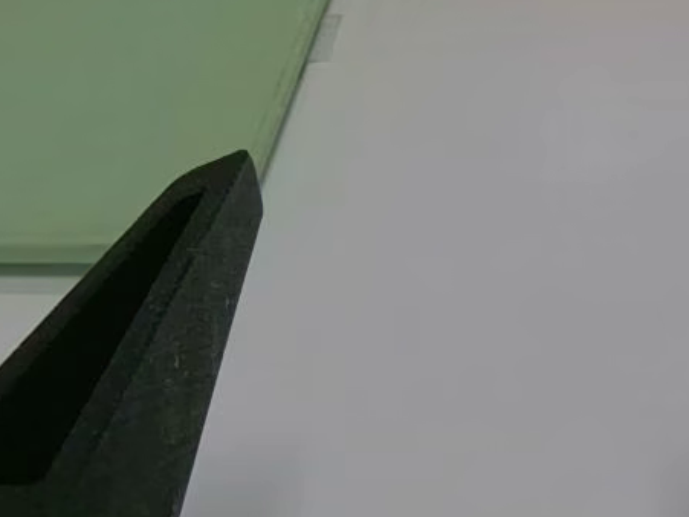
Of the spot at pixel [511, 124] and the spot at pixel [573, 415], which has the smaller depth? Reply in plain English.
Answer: I'd say the spot at pixel [573, 415].
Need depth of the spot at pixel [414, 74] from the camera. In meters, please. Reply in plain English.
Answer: Maybe 0.334 metres.
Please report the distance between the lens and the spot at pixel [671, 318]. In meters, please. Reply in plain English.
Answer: Somewhere near 0.239 metres.
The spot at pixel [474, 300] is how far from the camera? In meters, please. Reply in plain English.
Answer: The camera is 0.255 metres from the spot at pixel [474, 300].
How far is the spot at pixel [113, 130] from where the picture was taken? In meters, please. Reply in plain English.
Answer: The camera is 0.328 metres from the spot at pixel [113, 130].
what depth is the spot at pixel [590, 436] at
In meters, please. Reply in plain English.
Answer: Looks like 0.219 metres.
